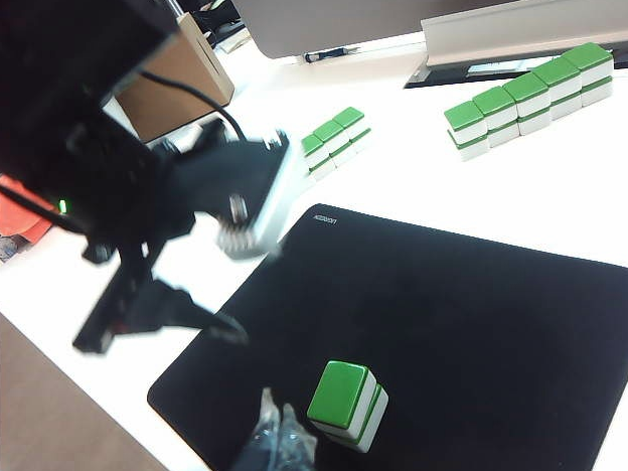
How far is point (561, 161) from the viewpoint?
0.44 metres

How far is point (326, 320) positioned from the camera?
1.392 ft

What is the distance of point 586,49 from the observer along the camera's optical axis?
0.47 metres

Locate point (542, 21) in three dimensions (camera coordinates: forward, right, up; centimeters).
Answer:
(58.6, 29.5, 27.6)

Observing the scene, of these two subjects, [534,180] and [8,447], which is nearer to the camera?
[534,180]

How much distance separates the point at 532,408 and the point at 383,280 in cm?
16.8

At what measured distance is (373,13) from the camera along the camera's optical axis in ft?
2.47

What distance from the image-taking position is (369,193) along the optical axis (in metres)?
0.54

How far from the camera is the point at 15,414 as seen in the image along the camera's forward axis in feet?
5.55

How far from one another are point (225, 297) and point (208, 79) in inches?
22.65

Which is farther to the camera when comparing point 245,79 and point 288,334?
point 245,79

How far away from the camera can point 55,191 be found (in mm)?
223

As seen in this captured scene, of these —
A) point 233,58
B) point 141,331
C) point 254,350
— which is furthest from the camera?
point 233,58

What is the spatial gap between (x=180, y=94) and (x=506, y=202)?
0.74 m

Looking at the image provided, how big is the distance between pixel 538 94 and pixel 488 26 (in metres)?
0.22

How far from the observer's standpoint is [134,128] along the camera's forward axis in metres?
1.00

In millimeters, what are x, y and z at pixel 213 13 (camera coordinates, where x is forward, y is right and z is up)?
(1384, -300, 666)

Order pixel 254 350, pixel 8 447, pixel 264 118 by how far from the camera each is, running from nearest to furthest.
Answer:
pixel 254 350, pixel 264 118, pixel 8 447

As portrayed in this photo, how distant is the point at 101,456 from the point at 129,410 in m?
1.09

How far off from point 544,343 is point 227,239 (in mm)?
244

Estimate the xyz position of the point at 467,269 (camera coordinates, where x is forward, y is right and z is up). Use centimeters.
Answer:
(39.4, 13.3, -2.9)

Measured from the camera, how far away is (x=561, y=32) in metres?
0.58
